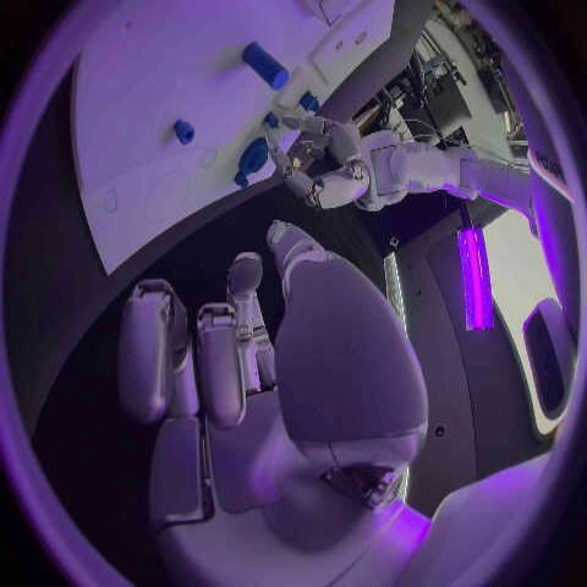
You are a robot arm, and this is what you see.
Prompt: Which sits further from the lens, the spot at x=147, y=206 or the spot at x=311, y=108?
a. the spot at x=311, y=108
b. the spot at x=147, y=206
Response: a.

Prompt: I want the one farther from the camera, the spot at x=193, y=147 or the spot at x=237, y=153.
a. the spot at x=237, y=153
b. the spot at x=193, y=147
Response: a.

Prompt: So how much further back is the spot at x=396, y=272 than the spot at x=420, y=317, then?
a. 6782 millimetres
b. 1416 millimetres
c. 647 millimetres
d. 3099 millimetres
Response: c.

